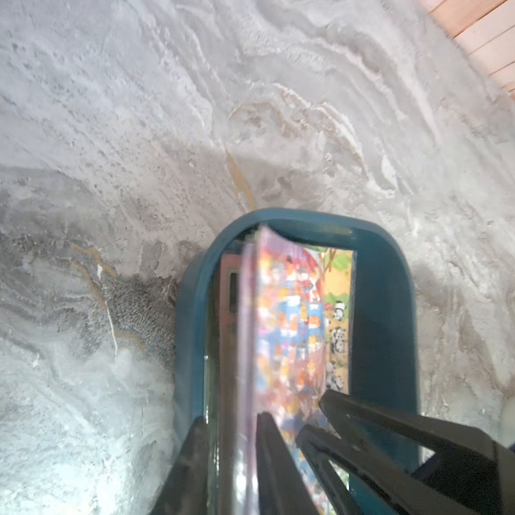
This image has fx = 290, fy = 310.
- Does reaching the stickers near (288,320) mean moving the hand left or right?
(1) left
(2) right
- 2
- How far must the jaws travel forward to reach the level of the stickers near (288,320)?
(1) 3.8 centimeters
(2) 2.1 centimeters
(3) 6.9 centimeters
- 3
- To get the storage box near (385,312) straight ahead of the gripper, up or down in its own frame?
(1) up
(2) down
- 2
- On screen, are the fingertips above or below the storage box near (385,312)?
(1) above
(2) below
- 2
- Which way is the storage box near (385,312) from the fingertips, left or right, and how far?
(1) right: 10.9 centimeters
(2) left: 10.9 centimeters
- 1
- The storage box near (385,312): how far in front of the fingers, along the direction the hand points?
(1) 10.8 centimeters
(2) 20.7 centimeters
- 1
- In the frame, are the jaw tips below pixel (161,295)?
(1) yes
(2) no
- 1
